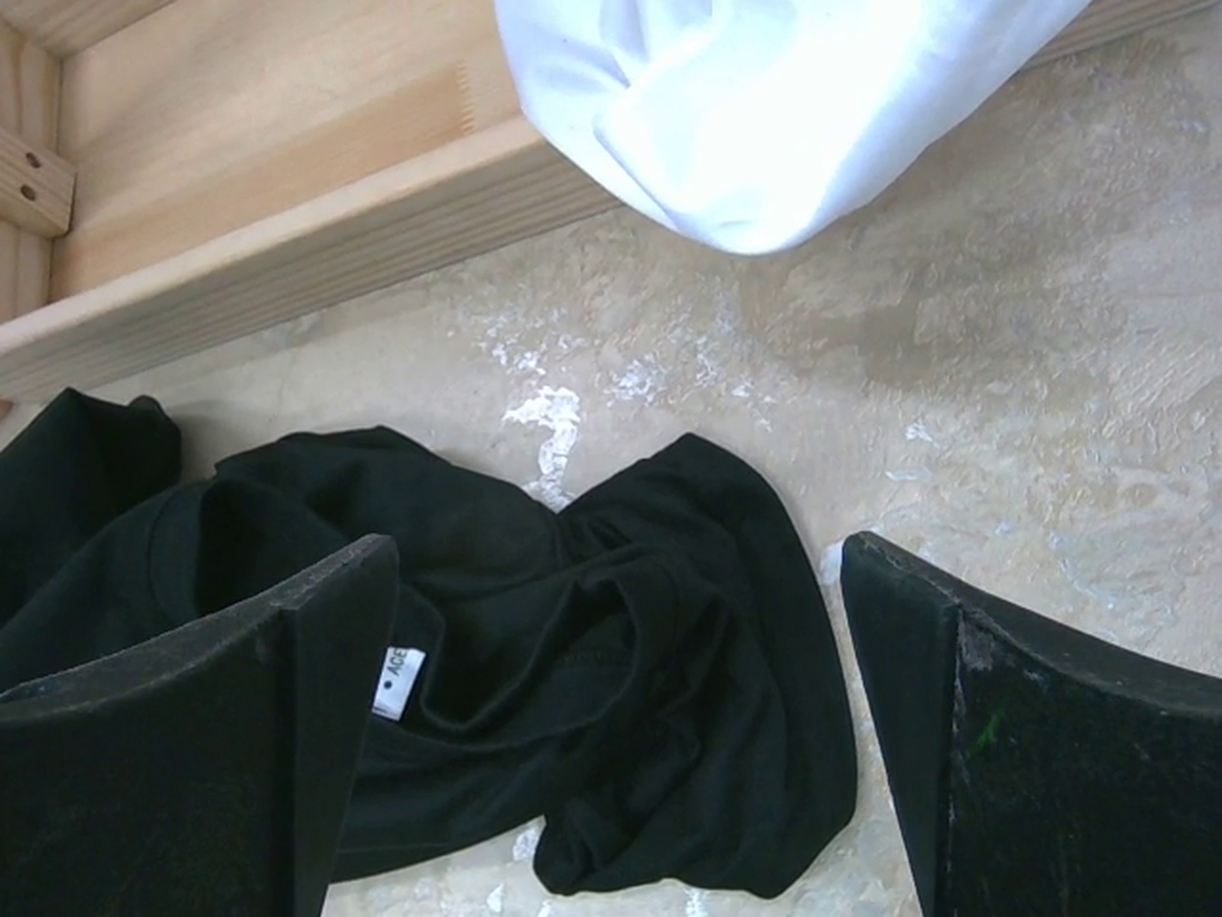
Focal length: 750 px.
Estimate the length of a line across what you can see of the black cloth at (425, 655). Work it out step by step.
True span ≈ 14.0 cm
Endpoints: (411, 862), (439, 459)
Span in the image = √((439 - 411)² + (862 - 459)²) = 404 px
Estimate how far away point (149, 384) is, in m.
0.391
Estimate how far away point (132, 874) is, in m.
0.071
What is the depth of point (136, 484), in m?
0.327
